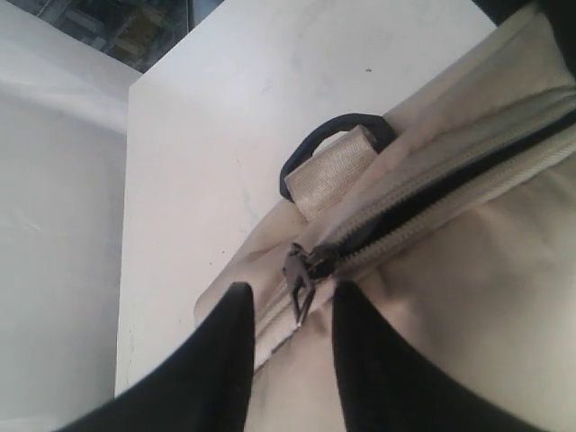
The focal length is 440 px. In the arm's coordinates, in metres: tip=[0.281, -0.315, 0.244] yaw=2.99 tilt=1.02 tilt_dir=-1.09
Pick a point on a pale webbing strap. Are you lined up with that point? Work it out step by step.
Pale webbing strap: pixel (319, 184)
Going straight down, the gripper lands at: (549, 355)
Offset right in the image ≈ -0.009 m
Offset up in the image ≈ 0.049 m
Image right, in the arm's axes = (cos(yaw), sin(yaw)) = (cos(2.99), sin(2.99)) = (-0.989, 0.151)
Image up, in the arm's axes = (-sin(yaw), cos(yaw)) = (-0.151, -0.989)
Move = offset right × image right + offset up × image up = -0.009 × (-0.989, 0.151) + 0.049 × (-0.151, -0.989) = (0.002, -0.050) m
New position = tip + move = (0.281, -0.315) + (0.002, -0.050) = (0.283, -0.365) m
Length of the move = √(0.002² + (-0.050)²) = 0.050 m
Lined up (within 0.02 m)? 0.050 ≥ 0.02, so no
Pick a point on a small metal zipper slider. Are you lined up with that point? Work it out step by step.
Small metal zipper slider: pixel (304, 269)
Going straight down, the gripper lands at: (549, 355)
Offset right in the image ≈ 0.004 m
Offset up in the image ≈ 0.012 m
Image right, in the arm's axes = (cos(yaw), sin(yaw)) = (cos(2.99), sin(2.99)) = (-0.989, 0.151)
Image up, in the arm's axes = (-sin(yaw), cos(yaw)) = (-0.151, -0.989)
Move = offset right × image right + offset up × image up = 0.004 × (-0.989, 0.151) + 0.012 × (-0.151, -0.989) = (-0.006, -0.011) m
New position = tip + move = (0.281, -0.315) + (-0.006, -0.011) = (0.275, -0.326) m
Length of the move = √((-0.006)² + (-0.011)²) = 0.013 m
Lined up (within 0.02 m)? 0.013 < 0.02, so yes
